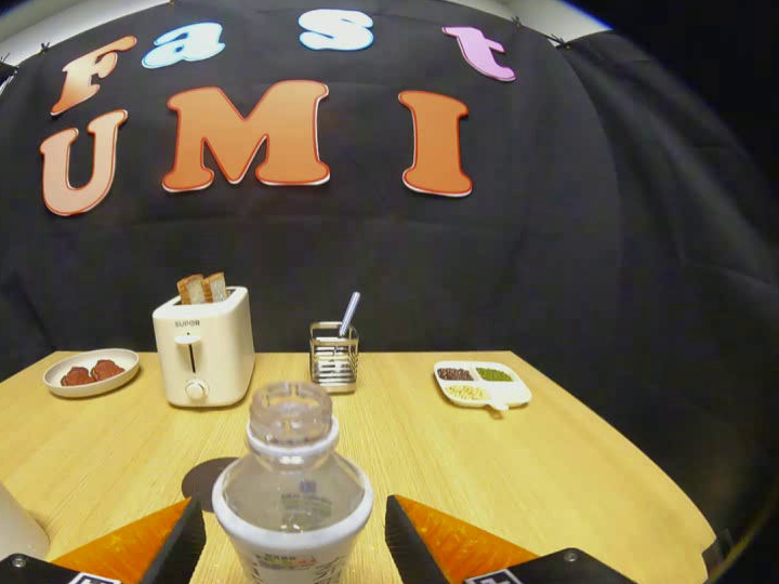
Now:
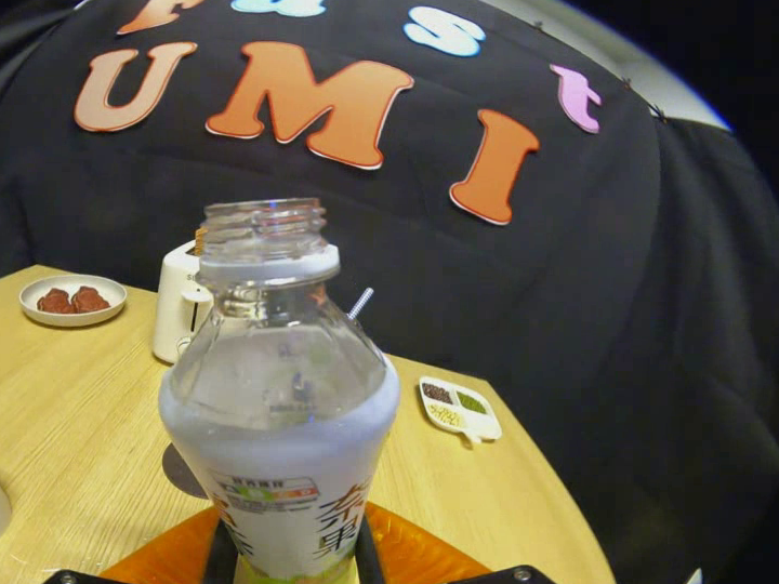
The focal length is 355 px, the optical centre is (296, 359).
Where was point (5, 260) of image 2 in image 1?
[28, 352]
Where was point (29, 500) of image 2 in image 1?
[65, 532]
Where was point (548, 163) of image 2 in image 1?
[483, 123]
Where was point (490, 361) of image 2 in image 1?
[504, 328]
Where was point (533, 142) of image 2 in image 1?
[461, 107]
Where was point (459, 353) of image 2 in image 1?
[468, 330]
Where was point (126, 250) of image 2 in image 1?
[131, 319]
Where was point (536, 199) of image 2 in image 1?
[486, 160]
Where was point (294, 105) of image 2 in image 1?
[232, 144]
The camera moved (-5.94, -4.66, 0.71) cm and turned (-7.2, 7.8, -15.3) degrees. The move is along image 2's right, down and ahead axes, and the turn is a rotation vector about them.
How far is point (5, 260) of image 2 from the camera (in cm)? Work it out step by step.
Same point in image 1: (28, 352)
Lens distortion: too large to triangulate
Depth by eye ≈ 69.9 cm
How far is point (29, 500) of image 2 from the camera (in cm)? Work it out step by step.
Same point in image 1: (65, 532)
Lens distortion: too large to triangulate
Depth by eye ≈ 22.1 cm
